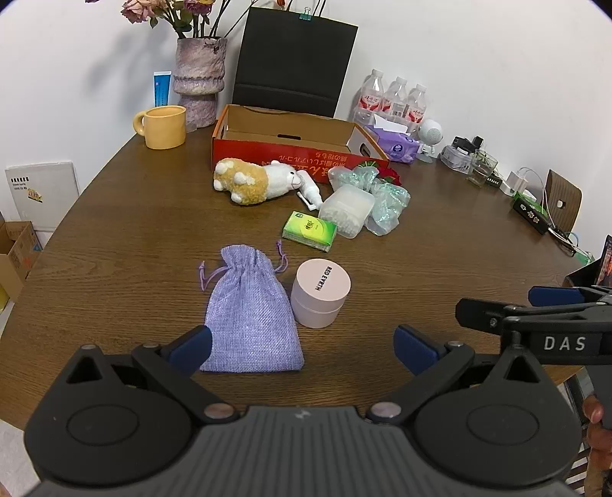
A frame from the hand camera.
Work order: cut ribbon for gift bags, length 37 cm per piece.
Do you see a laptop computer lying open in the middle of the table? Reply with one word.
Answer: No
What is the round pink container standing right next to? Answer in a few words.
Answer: A purple drawstring pouch
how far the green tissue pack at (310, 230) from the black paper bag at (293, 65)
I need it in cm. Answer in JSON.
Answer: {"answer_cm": 44.4}
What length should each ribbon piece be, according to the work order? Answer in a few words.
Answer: 37 cm per piece
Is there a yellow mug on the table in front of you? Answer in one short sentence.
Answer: Yes, there is a yellow mug on the table.
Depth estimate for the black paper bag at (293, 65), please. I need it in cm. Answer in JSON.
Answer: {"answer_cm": 55.3}
